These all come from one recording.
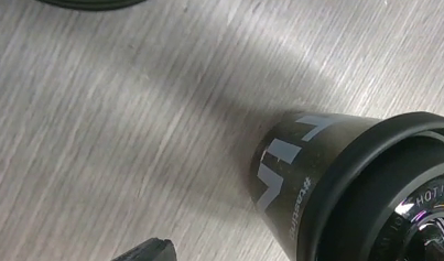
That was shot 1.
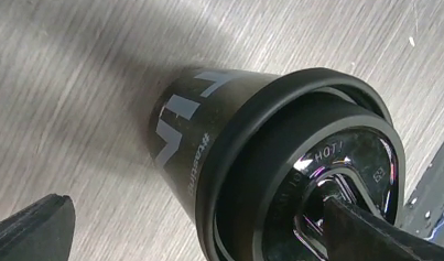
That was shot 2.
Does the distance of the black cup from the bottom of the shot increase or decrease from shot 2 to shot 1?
decrease
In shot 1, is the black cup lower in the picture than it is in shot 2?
yes
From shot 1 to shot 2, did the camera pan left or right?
right
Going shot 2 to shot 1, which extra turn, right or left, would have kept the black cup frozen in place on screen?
right
